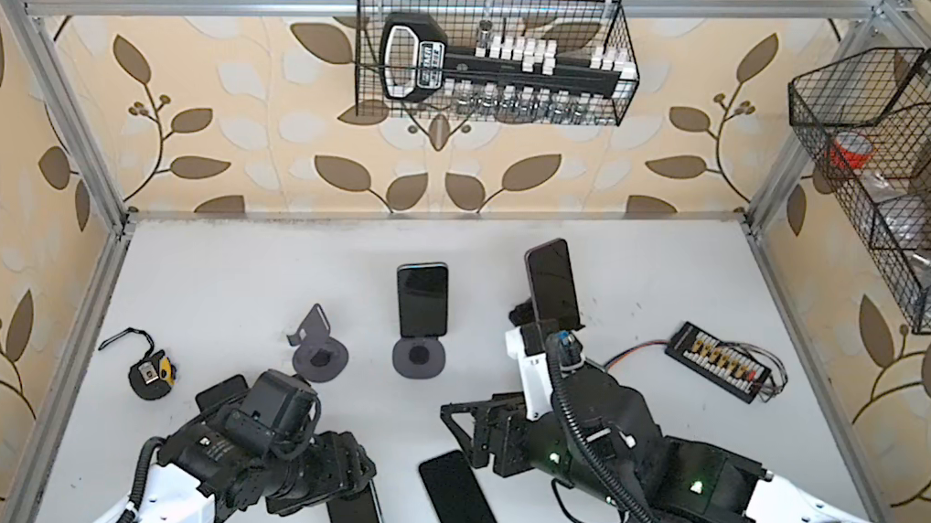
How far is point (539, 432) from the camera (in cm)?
62.7
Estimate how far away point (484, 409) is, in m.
0.631
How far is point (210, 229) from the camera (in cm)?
123.2
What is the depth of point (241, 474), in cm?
57.9
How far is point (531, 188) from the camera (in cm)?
121.8
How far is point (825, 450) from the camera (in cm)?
94.7
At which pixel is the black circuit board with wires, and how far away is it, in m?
(715, 358), 1.017 m
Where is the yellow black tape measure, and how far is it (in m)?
(158, 373), 0.989 m
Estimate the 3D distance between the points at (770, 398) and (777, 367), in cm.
4.8
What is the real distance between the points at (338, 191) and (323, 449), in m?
0.608
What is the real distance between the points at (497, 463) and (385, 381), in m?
0.404
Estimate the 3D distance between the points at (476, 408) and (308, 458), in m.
0.197
